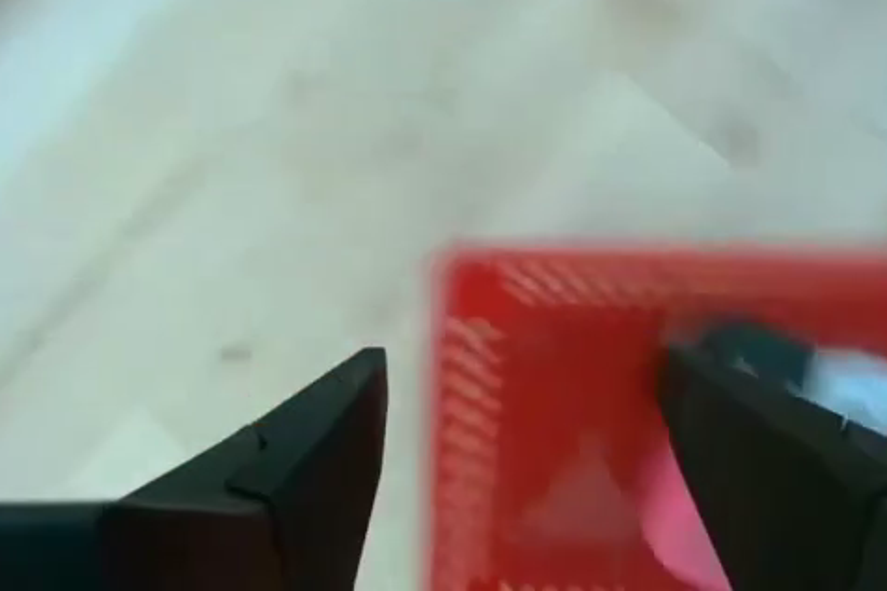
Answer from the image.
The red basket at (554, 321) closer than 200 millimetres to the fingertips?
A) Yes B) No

A

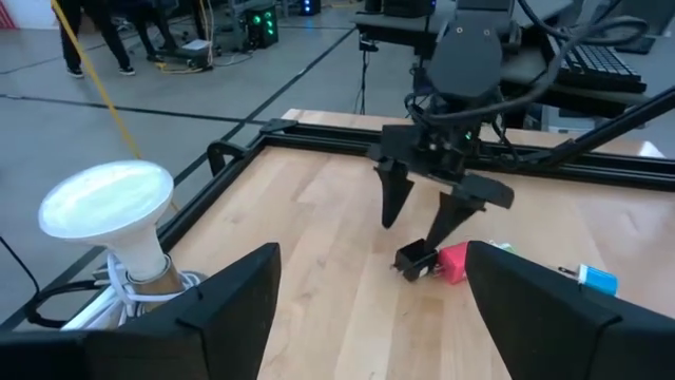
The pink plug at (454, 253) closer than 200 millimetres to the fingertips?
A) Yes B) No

B

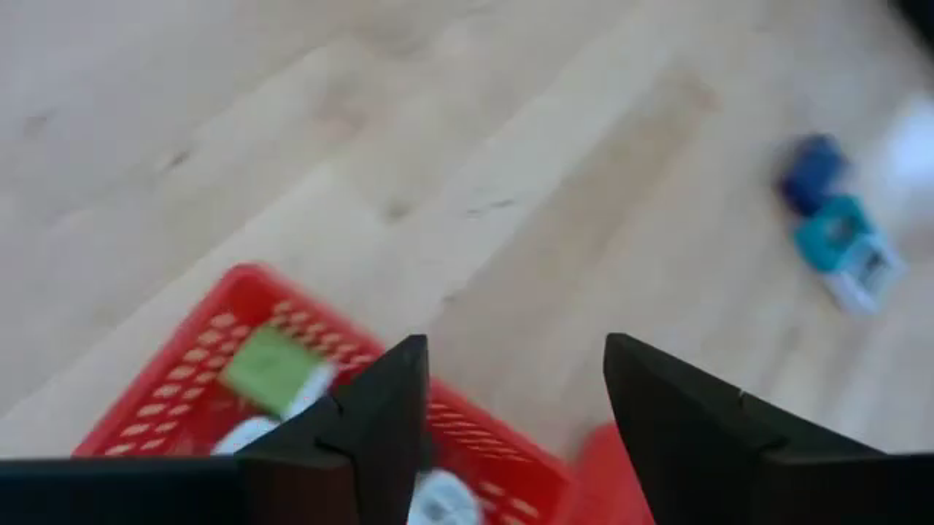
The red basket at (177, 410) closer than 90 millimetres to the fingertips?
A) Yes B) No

B

